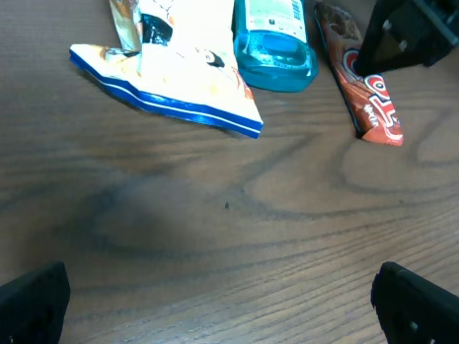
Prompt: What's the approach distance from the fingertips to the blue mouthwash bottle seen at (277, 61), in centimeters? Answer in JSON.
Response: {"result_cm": 20.6}

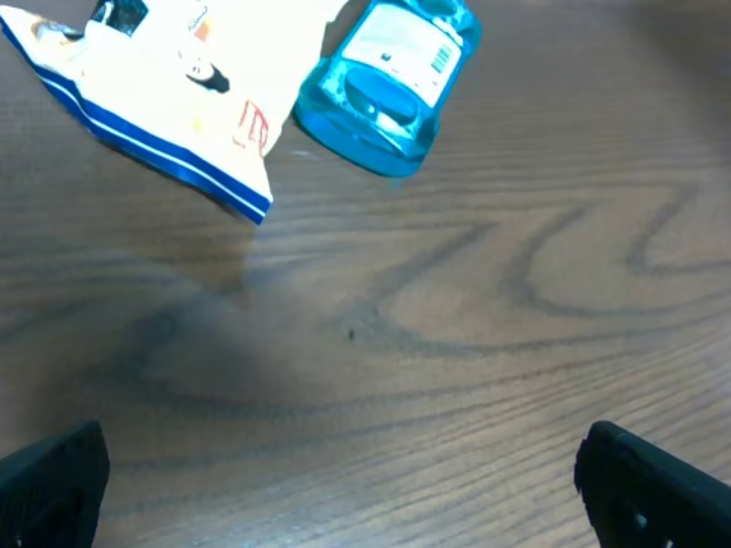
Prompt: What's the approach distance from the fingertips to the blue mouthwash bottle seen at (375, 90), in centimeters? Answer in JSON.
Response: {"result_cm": 20.6}

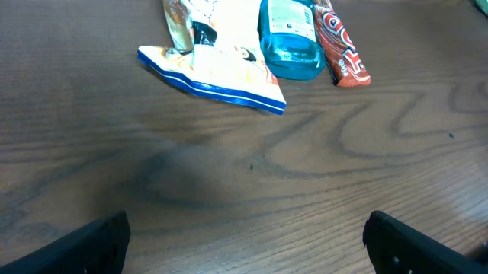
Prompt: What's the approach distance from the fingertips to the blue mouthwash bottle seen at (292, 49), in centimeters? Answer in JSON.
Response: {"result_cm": 21.5}

